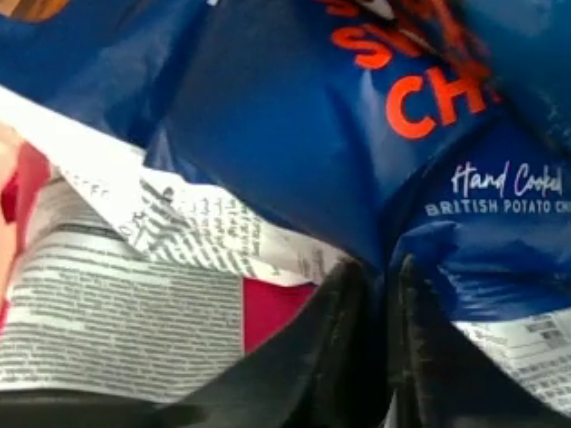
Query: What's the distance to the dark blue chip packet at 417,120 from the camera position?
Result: 5.0 inches.
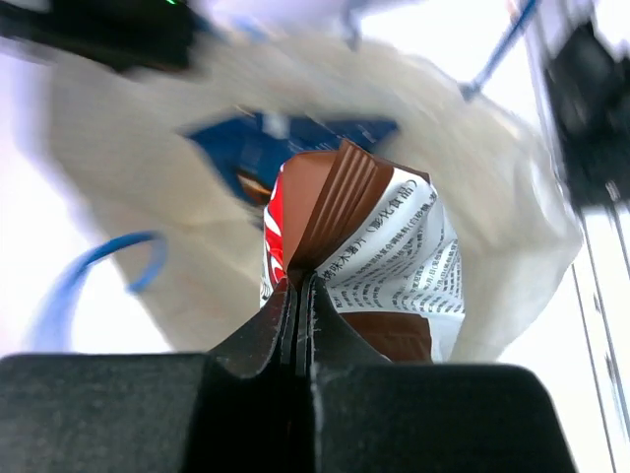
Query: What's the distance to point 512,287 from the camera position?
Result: 16.4 inches.
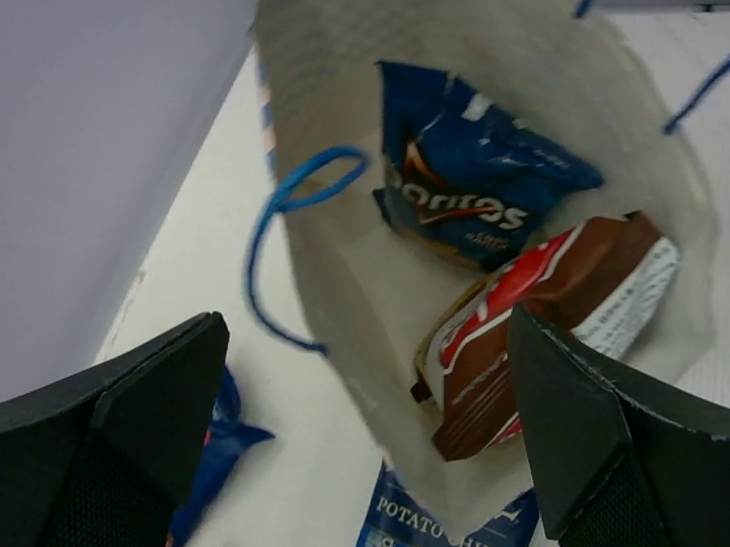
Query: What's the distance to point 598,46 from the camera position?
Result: 10.1 inches.
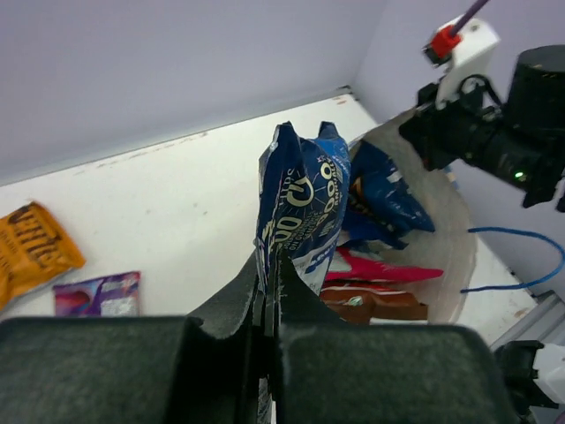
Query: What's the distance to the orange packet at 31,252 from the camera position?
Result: 20.8 inches.
